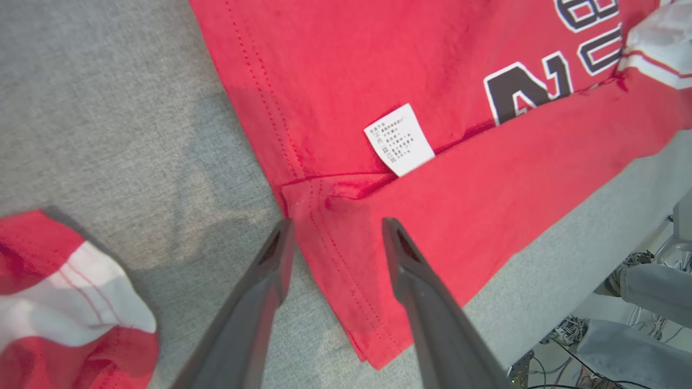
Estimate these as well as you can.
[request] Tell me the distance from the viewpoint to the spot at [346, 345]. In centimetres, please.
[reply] approx. 15.0 cm
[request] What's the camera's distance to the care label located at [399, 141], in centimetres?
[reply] approx. 13.3 cm
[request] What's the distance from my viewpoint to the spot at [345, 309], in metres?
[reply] approx. 0.140 m
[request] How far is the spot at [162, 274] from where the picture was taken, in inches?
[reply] approx. 4.4 in
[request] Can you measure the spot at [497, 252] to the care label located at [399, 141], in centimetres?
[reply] approx. 10.5 cm
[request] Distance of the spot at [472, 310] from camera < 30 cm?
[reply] yep
